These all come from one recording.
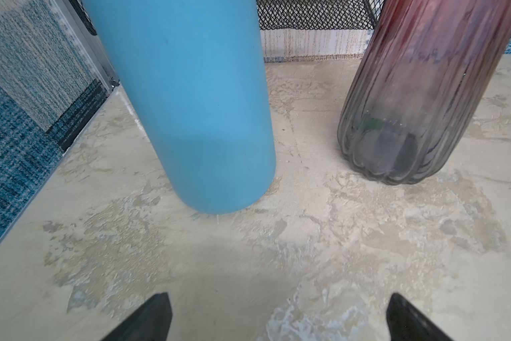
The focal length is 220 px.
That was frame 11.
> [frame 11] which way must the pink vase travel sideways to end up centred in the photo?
left
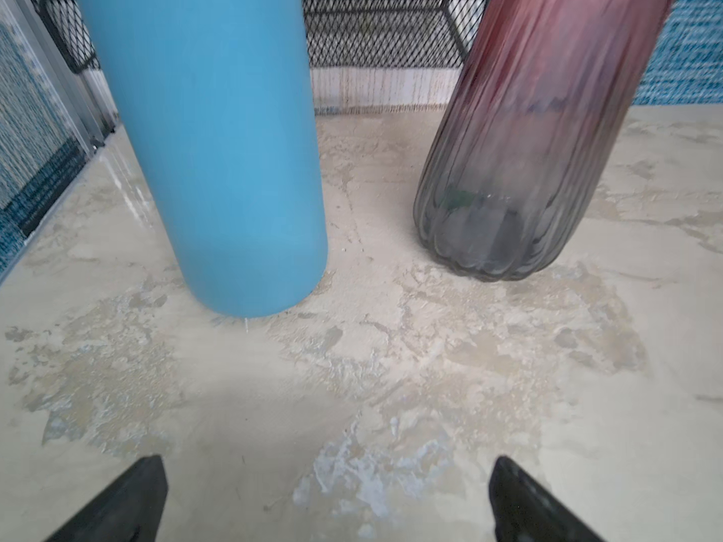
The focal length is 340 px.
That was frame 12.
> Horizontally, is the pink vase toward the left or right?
right
